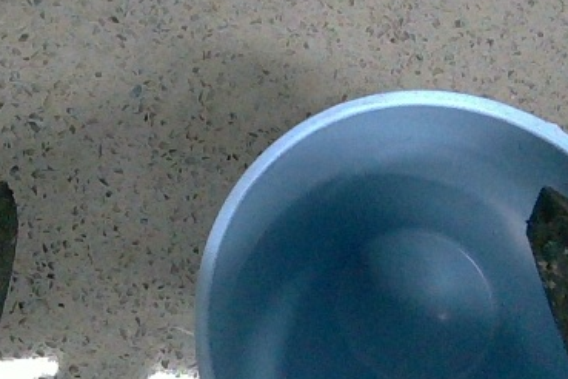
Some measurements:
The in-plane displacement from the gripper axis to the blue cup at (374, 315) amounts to 3.5cm right and 7.0cm down.
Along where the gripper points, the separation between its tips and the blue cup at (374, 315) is 3.7cm.
